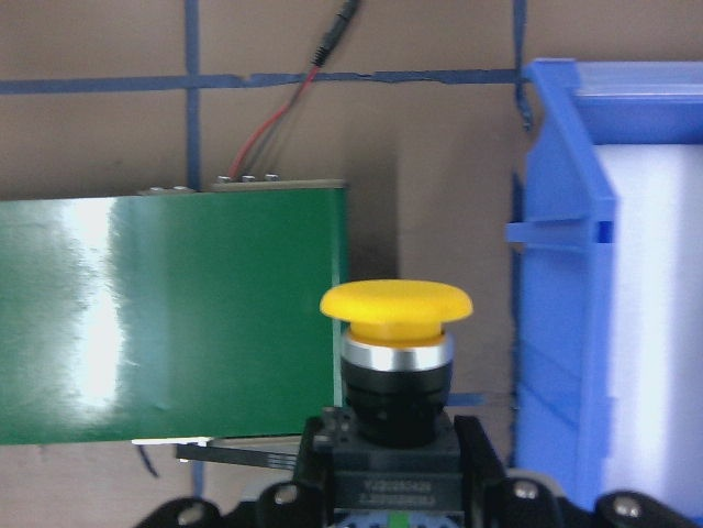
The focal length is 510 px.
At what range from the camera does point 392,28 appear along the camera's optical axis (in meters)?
0.37

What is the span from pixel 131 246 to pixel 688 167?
0.37 meters

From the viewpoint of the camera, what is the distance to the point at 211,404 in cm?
31.1

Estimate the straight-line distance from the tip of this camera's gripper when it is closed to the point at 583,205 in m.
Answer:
0.16

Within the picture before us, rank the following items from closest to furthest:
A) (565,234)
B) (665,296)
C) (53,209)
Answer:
(565,234)
(53,209)
(665,296)

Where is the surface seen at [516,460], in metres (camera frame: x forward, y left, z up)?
(0.385, -0.123, -0.148)

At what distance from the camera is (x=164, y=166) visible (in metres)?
0.37

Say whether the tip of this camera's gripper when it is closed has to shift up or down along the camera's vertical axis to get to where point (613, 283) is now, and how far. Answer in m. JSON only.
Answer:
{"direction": "up", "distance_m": 0.049}

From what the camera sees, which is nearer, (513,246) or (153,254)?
(153,254)

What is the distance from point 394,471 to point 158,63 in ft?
1.13

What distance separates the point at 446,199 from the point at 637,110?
0.13 meters

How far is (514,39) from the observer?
36.8 centimetres

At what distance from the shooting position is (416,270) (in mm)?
378

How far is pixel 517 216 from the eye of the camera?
37.6cm

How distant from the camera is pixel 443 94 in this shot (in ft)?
1.21

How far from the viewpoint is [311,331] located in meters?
0.31

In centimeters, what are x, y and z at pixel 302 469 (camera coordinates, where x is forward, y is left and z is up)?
(12.6, 1.3, -5.1)

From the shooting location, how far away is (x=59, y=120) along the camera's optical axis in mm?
371

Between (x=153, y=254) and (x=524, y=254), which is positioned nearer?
(x=153, y=254)

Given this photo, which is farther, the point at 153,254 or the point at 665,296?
the point at 665,296

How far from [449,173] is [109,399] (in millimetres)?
272

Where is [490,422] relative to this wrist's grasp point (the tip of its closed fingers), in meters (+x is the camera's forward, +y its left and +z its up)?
(0.226, -0.091, -0.062)

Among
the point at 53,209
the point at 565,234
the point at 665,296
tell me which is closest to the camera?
the point at 565,234

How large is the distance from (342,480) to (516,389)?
0.944 ft

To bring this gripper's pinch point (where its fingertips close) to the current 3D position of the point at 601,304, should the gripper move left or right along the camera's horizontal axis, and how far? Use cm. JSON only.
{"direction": "right", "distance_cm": 10.5}

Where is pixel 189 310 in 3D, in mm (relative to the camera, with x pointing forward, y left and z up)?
(309, 99, -28)

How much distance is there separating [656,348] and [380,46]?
0.29 m
